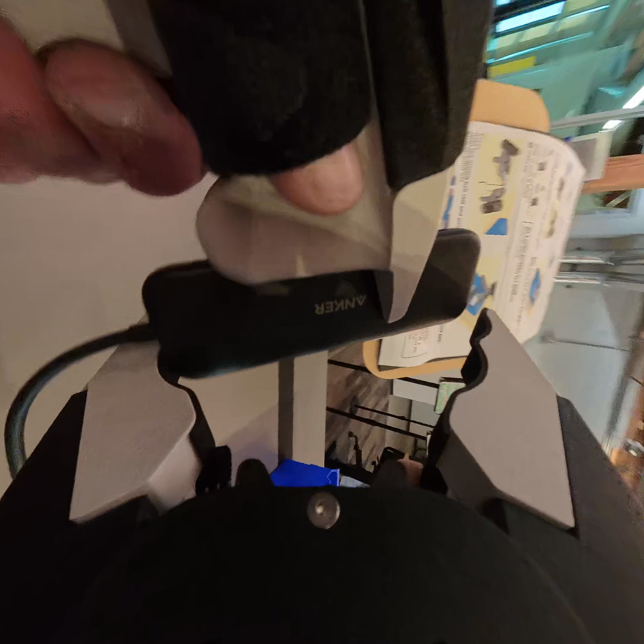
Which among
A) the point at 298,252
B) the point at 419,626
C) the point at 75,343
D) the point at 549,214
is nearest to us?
the point at 419,626

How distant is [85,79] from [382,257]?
0.227 feet

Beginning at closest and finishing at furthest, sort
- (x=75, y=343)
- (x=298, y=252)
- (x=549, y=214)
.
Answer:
(x=298, y=252) → (x=75, y=343) → (x=549, y=214)

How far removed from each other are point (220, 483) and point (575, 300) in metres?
4.796

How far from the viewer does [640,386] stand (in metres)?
3.037

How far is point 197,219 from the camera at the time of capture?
0.062 meters

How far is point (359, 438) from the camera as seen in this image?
3.674 m

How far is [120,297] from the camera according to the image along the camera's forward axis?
0.752 ft

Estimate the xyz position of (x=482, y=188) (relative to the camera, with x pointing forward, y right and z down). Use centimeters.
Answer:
(32.5, 19.1, -16.0)

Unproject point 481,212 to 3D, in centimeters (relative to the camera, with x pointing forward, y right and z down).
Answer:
(33.5, 19.5, -13.4)

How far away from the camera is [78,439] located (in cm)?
6.5

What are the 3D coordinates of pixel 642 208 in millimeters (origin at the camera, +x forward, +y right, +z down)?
(2709, 3164, -1123)

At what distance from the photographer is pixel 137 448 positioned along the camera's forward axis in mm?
63

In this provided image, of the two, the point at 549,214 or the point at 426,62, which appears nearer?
the point at 426,62

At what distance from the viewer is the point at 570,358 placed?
368.7 cm

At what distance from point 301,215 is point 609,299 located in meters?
4.881

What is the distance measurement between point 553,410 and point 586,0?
7020mm

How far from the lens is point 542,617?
0.127 ft

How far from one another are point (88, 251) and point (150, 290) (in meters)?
0.185

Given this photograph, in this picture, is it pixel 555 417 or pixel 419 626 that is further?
pixel 555 417

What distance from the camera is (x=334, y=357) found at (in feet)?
8.362

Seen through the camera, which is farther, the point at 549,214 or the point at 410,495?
the point at 549,214

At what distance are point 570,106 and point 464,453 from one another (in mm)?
6648
